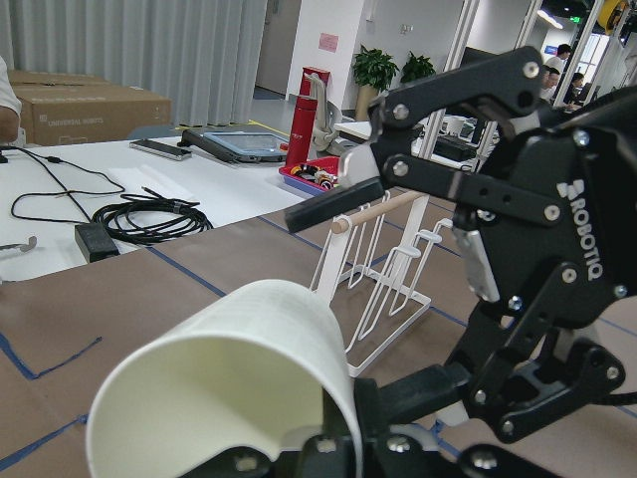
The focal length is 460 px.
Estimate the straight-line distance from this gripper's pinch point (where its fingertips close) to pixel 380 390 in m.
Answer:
0.035

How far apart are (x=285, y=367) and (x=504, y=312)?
92mm

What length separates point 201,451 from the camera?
0.578ft

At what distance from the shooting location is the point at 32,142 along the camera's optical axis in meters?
2.424

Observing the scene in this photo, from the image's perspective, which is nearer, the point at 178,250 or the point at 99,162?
the point at 178,250

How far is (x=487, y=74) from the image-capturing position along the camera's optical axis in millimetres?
159

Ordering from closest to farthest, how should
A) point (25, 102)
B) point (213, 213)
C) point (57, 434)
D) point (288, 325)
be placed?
point (288, 325)
point (57, 434)
point (213, 213)
point (25, 102)

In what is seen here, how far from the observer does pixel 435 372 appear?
0.626 ft

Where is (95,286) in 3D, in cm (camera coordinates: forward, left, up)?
(58.0, 28.7, -6.0)

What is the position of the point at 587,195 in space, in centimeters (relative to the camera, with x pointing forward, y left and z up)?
(16.7, -9.6, 1.6)

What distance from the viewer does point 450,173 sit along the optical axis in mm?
161

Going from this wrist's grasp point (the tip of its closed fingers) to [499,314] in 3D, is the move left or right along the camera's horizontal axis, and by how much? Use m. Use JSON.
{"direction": "right", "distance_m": 0.056}

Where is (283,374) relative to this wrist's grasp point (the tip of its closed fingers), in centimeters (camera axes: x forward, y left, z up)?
(3.7, 2.9, 0.0)

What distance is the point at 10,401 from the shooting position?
405mm

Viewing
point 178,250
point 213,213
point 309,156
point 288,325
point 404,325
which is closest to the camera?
point 288,325

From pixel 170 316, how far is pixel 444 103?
0.480 meters

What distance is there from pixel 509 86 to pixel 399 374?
1.472 feet

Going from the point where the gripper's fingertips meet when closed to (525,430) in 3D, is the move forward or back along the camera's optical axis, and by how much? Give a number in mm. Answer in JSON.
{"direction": "forward", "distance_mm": 24}

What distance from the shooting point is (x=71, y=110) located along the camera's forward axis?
251.0 cm

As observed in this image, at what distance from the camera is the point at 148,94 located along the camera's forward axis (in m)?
3.020

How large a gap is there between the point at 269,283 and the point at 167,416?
0.064 meters

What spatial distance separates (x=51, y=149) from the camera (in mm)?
1146

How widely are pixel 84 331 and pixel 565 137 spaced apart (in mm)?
506

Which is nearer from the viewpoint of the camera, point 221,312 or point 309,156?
point 221,312

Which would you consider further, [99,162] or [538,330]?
[99,162]

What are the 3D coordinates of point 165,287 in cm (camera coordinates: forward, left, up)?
(61.0, 20.8, -6.5)

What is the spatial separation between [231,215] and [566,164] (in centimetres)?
91.9
